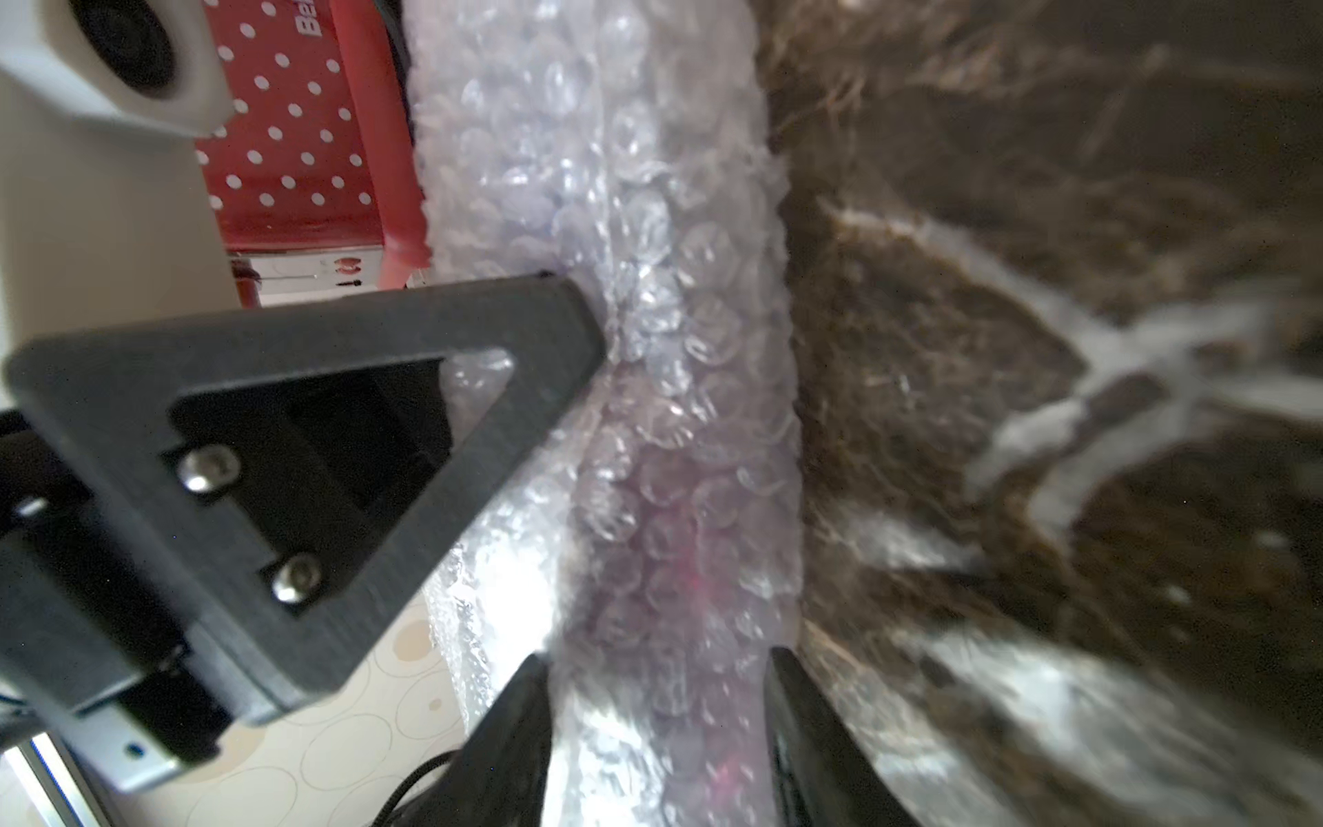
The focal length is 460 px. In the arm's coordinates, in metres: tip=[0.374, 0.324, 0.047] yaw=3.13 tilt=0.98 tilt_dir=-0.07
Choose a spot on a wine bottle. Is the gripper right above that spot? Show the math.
Wine bottle: at (673, 559)
Going straight down, the gripper lands at: (661, 675)
Error right in the image ≈ 0.002 m
Error up in the image ≈ 0.028 m
Image right, in the arm's axes = (cos(yaw), sin(yaw)) = (cos(3.13), sin(3.13)) = (-1.000, 0.012)
Image up, in the arm's axes = (-sin(yaw), cos(yaw)) = (-0.012, -1.000)
Move = error right × image right + error up × image up = 0.002 × (-1.000, 0.012) + 0.028 × (-0.012, -1.000) = (-0.002, -0.028) m
Goal = tip + move = (0.374, 0.324) + (-0.002, -0.028) = (0.372, 0.296) m
Length of the move = √((-0.002)² + (-0.028)²) = 0.028 m
Lined up (within 0.02 m)? 0.028 ≥ 0.02, so no
